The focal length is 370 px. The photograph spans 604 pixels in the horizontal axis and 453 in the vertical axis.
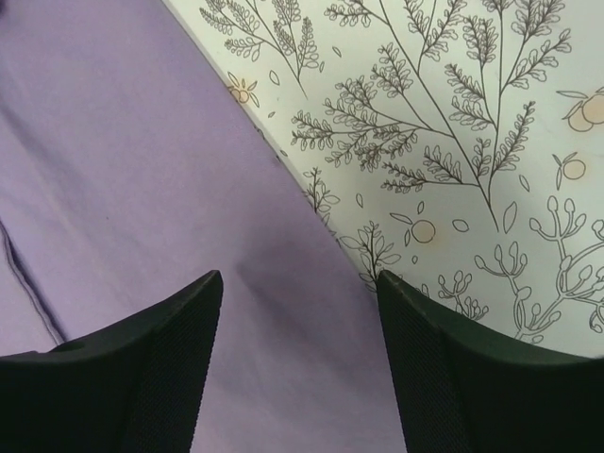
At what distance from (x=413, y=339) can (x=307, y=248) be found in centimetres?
6.6

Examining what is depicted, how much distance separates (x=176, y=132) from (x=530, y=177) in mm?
142

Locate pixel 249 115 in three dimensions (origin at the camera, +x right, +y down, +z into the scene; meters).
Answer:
(-0.022, -0.048, 0.156)

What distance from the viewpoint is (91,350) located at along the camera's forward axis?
0.071m

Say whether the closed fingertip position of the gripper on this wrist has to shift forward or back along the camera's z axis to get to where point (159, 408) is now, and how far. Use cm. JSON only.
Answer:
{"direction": "back", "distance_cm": 6.5}

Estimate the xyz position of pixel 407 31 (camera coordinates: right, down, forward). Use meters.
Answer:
(0.038, -0.073, 0.135)

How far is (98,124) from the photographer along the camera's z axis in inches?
6.74

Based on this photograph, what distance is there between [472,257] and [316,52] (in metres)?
0.100

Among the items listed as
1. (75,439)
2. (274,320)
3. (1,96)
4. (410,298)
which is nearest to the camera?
(75,439)

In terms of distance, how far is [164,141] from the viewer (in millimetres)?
164

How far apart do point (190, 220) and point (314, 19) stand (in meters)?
0.098

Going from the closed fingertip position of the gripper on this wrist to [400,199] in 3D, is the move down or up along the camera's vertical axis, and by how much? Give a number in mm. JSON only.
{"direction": "up", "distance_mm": 31}

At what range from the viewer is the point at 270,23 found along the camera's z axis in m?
0.148

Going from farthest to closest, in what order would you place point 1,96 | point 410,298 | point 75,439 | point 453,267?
point 1,96 > point 453,267 > point 410,298 > point 75,439

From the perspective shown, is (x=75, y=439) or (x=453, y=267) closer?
(x=75, y=439)

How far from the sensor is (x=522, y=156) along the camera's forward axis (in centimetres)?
13.1

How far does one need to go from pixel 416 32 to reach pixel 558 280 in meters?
0.104

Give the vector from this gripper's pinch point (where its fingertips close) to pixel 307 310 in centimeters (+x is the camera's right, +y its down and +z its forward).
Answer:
(0.3, 1.5, 1.0)

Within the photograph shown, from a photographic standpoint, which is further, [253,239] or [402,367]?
[253,239]

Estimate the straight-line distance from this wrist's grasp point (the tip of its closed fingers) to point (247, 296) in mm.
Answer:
30

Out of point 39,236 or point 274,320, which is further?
point 39,236

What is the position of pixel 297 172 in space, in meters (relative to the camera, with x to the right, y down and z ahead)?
(-0.002, -0.024, 0.154)

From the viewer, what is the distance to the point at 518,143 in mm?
131

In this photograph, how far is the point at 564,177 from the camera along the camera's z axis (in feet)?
0.422

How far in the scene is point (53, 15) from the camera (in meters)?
0.168

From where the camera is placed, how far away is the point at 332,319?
6.18 inches
